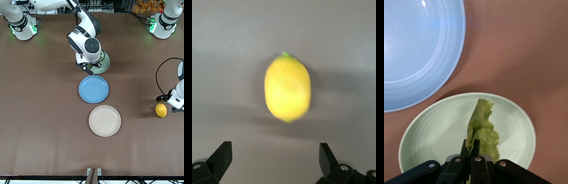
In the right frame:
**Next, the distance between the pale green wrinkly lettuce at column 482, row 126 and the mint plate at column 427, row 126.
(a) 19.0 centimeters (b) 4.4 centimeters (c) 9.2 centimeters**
(c) 9.2 centimeters

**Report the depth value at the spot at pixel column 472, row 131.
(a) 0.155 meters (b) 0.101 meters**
(a) 0.155 meters

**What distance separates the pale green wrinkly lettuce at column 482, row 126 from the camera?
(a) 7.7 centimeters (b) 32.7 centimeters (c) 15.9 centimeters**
(c) 15.9 centimeters

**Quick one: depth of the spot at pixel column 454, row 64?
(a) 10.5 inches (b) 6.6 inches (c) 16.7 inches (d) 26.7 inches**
(b) 6.6 inches

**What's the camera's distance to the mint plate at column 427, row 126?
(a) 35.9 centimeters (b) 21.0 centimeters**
(b) 21.0 centimeters

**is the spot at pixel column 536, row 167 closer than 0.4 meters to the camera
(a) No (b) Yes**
(b) Yes

